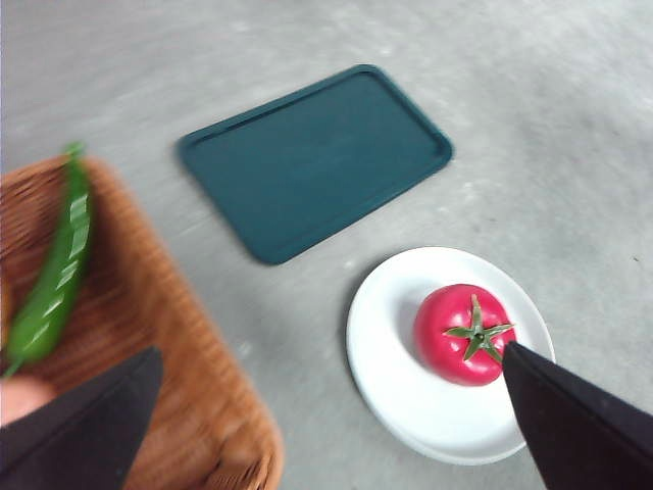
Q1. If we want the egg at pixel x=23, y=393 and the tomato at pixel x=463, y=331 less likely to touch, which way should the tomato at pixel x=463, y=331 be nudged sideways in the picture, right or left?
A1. right

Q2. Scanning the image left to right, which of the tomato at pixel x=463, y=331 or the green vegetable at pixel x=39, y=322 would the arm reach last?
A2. the tomato

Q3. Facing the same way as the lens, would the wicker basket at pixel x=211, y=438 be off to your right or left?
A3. left

